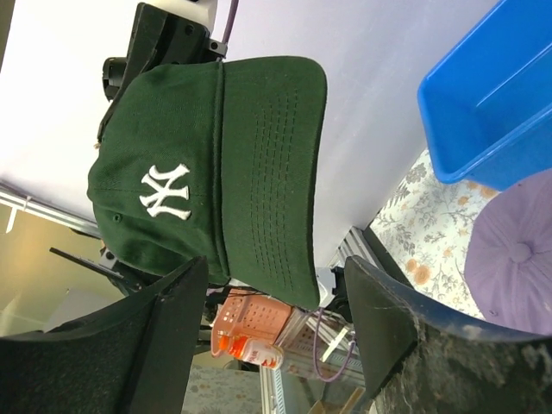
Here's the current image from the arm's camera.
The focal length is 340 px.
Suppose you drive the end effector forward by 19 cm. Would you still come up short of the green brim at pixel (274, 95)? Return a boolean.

False

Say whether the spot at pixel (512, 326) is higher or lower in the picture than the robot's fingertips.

In the picture, the spot at pixel (512, 326) appears lower than the robot's fingertips.

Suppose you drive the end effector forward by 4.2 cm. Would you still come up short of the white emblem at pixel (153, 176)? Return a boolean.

True

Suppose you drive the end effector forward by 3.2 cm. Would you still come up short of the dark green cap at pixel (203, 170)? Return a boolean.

True

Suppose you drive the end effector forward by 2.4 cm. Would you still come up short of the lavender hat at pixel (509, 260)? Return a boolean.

True

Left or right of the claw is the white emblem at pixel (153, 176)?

I'd say left.

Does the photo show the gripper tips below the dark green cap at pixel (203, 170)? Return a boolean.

True.

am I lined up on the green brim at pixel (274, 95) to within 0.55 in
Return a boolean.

False

